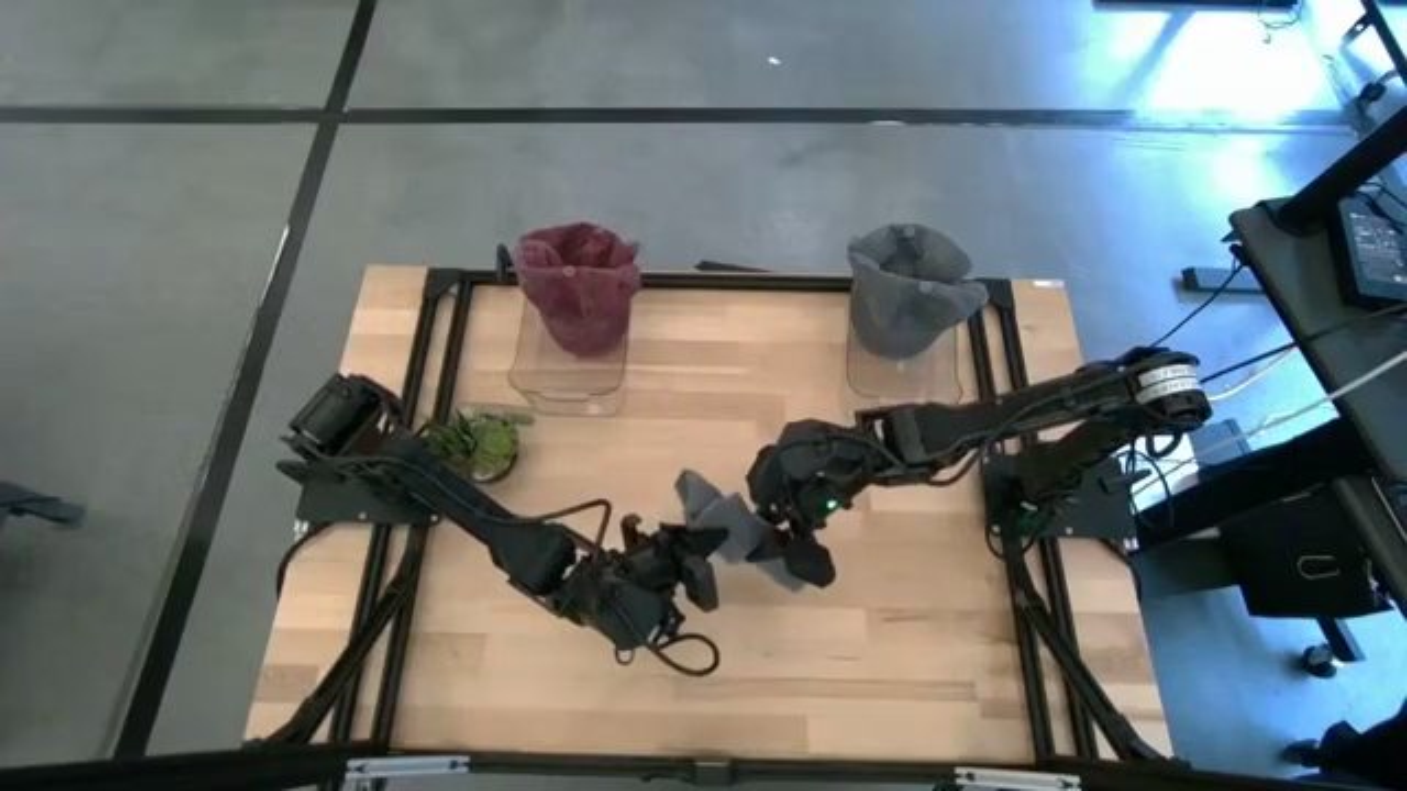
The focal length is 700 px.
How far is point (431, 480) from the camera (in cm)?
67.2
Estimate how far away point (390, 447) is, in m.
0.656
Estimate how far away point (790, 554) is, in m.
0.758
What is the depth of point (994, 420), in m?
0.700
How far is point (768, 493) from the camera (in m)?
0.758
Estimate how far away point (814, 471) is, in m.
0.704
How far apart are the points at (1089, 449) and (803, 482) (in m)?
0.338
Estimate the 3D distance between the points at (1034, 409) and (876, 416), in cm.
15.5
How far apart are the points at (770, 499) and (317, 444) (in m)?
0.456
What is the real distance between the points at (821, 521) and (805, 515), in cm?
2.7
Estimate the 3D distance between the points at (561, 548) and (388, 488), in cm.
30.6
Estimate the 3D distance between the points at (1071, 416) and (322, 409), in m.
0.720
